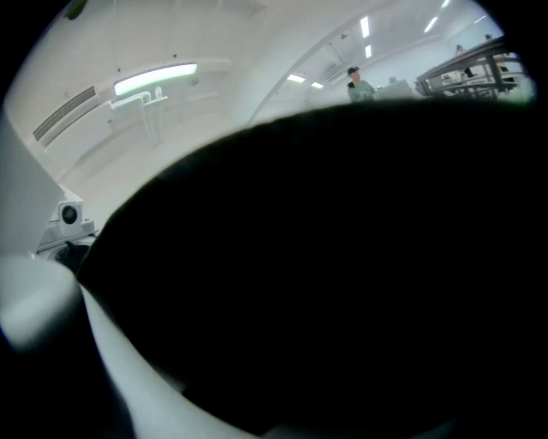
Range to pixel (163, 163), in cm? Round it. around 200 cm
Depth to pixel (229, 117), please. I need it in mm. around 2642 mm
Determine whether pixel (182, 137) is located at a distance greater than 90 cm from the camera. yes
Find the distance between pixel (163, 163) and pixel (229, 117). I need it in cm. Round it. around 188 cm
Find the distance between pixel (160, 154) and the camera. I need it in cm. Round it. around 195 cm
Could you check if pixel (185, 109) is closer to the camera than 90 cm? no
